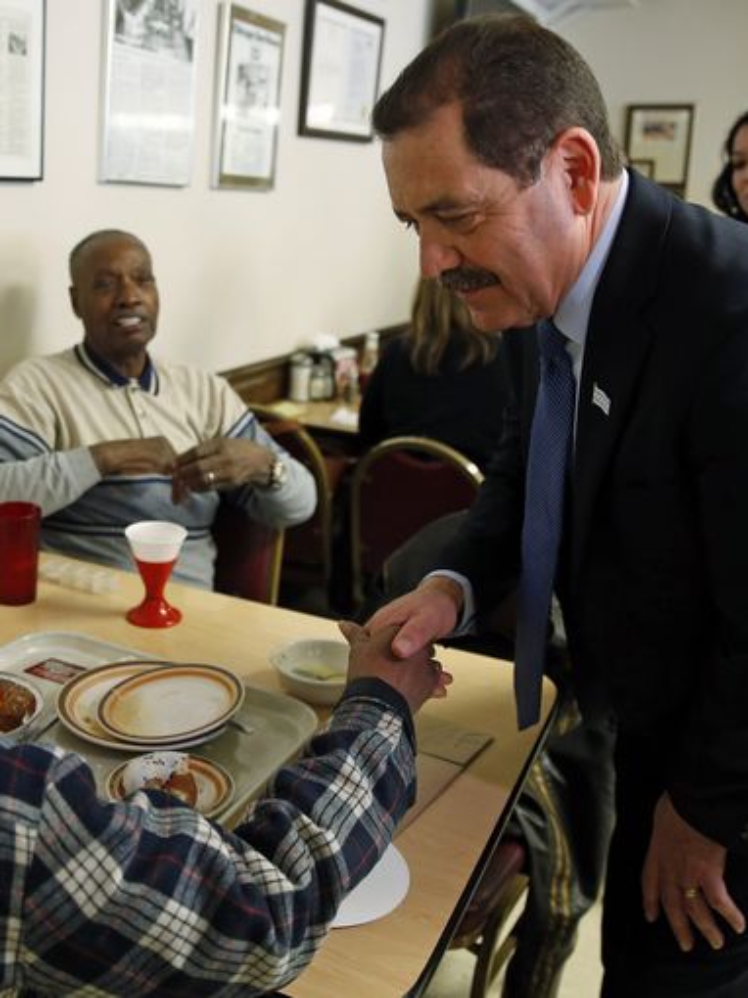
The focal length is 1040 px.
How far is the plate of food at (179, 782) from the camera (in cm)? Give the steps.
Edge pixels: (109, 773), (233, 800)
True span ≈ 14.2 cm
Span in pixels = √((233 - 109)² + (800 - 773)²) = 127 px
Depth = focal length · true span / span in pixels = 1040 · 14.2 / 127 = 116.3 cm
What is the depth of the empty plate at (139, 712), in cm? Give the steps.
Edge pixels: (56, 704), (241, 704)
True span ≈ 23.5 cm
Span in pixels = 241 - 56 = 185 px
Depth = focal length · true span / span in pixels = 1040 · 23.5 / 185 = 132.1 cm
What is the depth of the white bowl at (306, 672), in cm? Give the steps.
Edge pixels: (272, 664), (348, 664)
True span ≈ 10.6 cm
Span in pixels = 348 - 272 = 76 px
Depth = focal length · true span / span in pixels = 1040 · 10.6 / 76 = 145.1 cm
